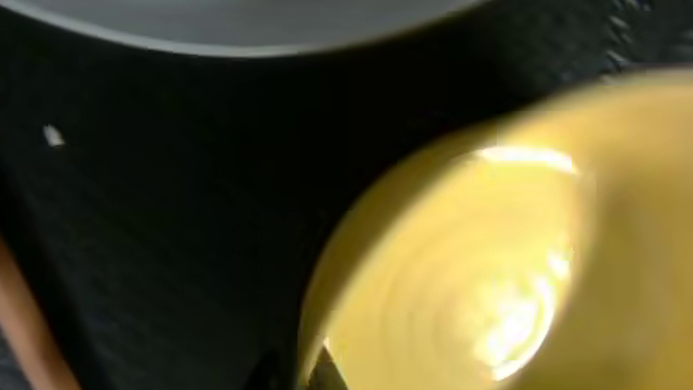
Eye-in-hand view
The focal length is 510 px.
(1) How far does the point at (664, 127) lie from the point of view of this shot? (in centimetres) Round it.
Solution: That's 11 cm.
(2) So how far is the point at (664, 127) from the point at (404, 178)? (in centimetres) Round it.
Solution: Around 5 cm.
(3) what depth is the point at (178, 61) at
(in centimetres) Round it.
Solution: Maybe 10 cm.
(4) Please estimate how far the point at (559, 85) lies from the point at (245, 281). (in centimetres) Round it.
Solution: My estimate is 9 cm.
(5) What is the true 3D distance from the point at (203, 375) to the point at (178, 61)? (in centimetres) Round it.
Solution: It's about 7 cm.
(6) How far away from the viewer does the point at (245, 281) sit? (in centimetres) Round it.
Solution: The depth is 12 cm.
